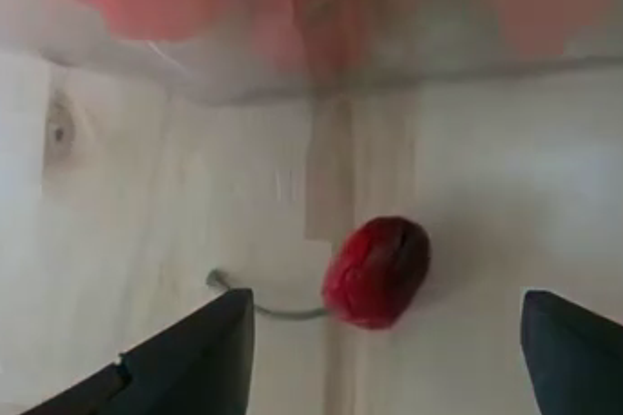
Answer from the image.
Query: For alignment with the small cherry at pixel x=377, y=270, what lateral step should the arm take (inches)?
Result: 0.1 in left.
